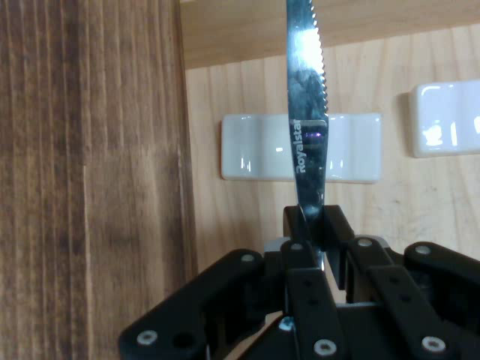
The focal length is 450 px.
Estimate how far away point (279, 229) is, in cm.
30.6
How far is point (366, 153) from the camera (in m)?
0.29
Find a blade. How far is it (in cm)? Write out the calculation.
Position in the image: (306, 112)
Edges: (288, 113), (326, 111)
Span in the image = √((326 - 288)² + (113 - 111)²) = 38 px
True span ≈ 1.5 cm
Depth = focal length · true span / span in the image = 450 · 1.5 / 38 = 17.8 cm
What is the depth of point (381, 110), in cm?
30.3
